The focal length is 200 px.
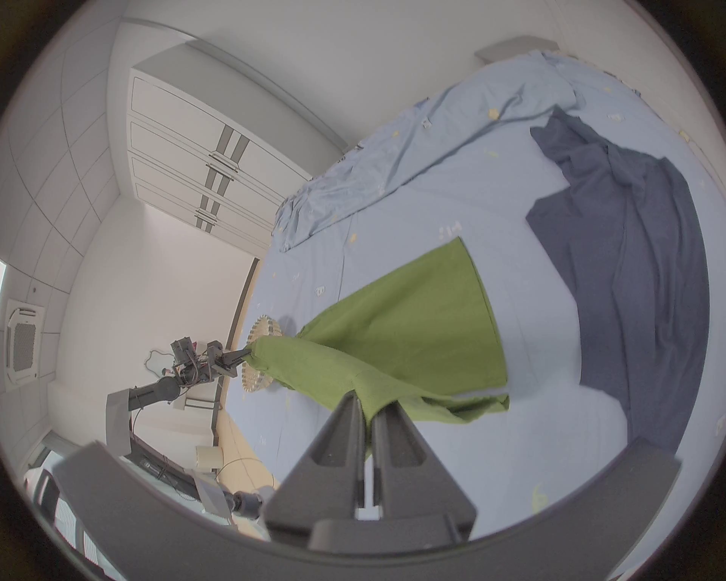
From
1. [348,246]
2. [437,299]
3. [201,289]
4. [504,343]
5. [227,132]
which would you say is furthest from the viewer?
[201,289]

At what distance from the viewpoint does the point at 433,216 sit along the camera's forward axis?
40.2cm

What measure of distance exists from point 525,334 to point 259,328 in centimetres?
80.5

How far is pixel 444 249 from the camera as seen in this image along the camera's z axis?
34.9 cm

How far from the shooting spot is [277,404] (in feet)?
1.78

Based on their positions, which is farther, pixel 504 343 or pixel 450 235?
pixel 450 235

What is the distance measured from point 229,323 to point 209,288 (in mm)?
729

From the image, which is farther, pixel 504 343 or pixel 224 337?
pixel 224 337

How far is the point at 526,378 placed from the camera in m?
0.19

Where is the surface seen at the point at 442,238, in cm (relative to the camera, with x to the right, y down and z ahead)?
(16.2, -10.6, 36.8)

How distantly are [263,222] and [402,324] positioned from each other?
5.852 feet

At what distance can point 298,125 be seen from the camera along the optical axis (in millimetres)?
1108

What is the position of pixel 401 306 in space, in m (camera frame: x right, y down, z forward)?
(0.075, 0.029, 0.361)

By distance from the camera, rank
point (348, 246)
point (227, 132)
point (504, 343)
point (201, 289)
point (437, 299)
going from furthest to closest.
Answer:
1. point (201, 289)
2. point (227, 132)
3. point (348, 246)
4. point (437, 299)
5. point (504, 343)

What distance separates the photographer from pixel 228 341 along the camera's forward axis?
9.745ft

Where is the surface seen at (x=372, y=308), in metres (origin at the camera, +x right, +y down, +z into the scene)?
(0.021, 0.036, 0.395)

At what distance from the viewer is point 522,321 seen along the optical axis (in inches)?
8.85

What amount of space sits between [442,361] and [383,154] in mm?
627

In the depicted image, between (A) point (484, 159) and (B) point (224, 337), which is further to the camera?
(B) point (224, 337)

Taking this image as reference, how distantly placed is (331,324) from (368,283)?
13.0 cm

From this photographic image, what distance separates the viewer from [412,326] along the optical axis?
331 mm

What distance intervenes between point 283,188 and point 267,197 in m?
0.19

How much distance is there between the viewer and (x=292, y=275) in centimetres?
81.1
